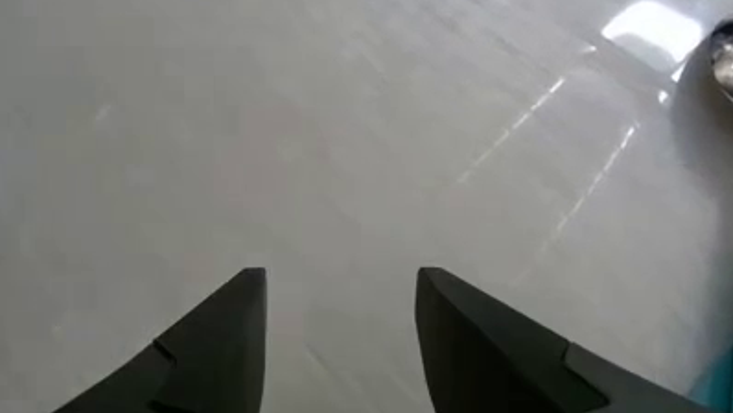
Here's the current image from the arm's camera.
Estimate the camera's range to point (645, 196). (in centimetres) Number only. 18.4
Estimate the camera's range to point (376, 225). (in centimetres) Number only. 17.4
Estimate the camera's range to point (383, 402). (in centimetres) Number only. 15.4
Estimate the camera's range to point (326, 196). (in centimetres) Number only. 17.6
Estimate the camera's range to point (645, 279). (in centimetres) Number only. 17.3
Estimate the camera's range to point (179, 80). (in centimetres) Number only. 18.9
